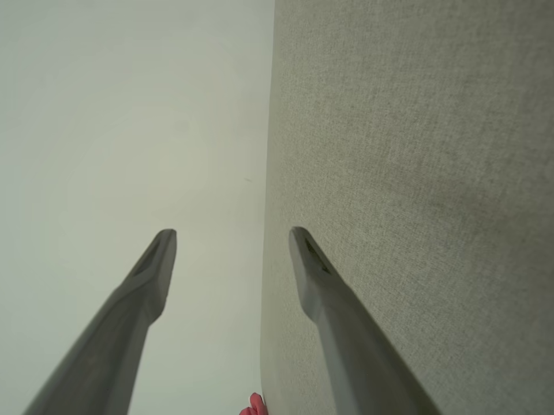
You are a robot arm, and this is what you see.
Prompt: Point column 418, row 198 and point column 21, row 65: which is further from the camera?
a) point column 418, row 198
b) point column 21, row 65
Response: b

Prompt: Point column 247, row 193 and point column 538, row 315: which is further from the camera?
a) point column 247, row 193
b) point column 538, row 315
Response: a

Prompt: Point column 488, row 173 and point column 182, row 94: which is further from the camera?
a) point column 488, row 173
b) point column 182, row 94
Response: b

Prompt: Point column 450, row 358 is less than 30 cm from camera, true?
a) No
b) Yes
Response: b

